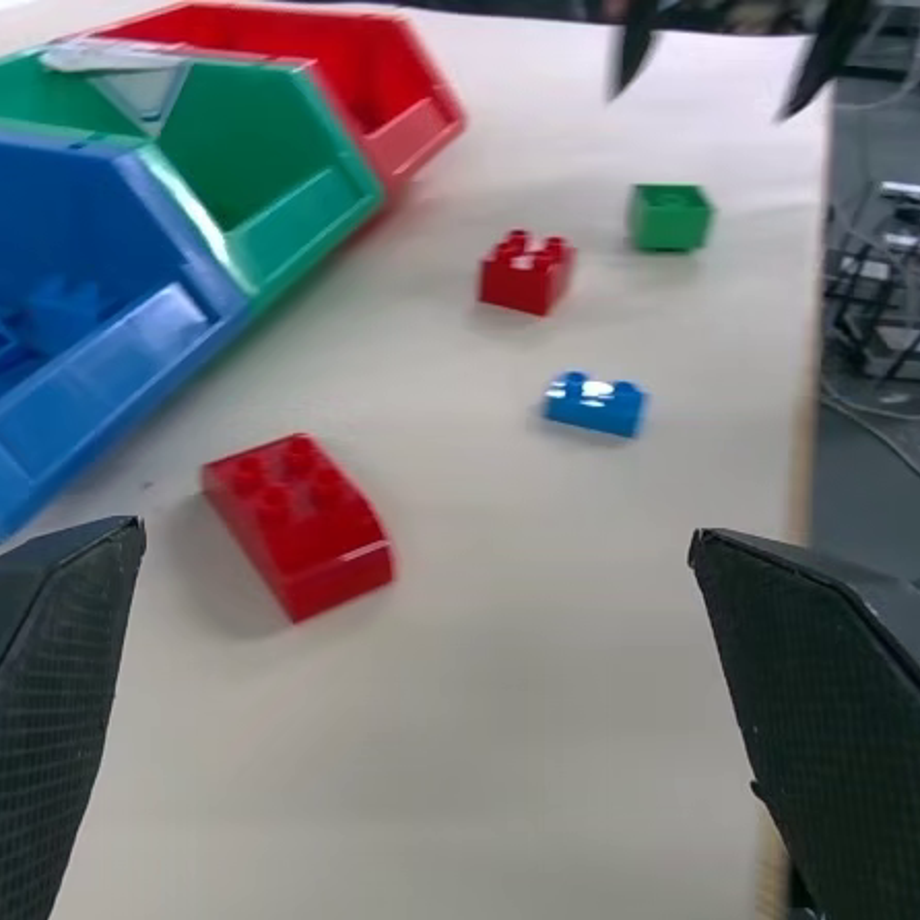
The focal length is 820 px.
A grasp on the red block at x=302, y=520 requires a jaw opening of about 3.4 cm.
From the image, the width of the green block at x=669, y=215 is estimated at 3.6 cm.
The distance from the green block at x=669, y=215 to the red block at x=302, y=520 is 25.0 cm.
